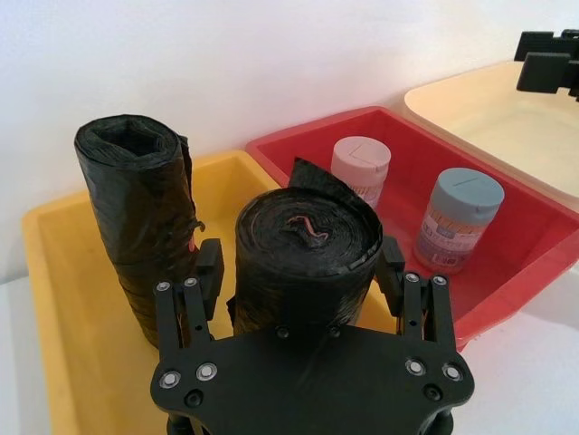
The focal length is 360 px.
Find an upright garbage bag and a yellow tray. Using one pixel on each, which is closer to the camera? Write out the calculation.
Upright garbage bag: pixel (305, 237), depth ≈ 12.4 cm
Yellow tray: pixel (55, 272), depth ≈ 24.9 cm
Comparison: 12.4 < 24.9
Closer to the camera: upright garbage bag
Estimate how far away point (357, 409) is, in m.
0.097
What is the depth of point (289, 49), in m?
0.326
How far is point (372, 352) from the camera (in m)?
0.110
